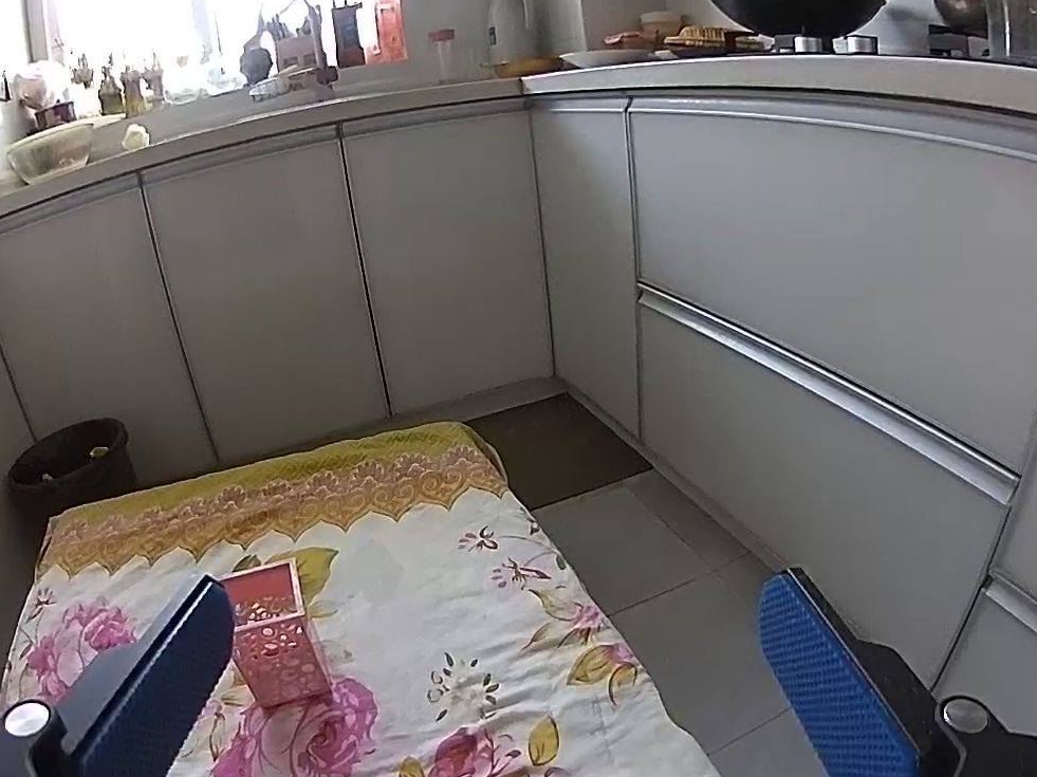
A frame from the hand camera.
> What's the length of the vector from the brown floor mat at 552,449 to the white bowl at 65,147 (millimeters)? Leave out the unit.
1309
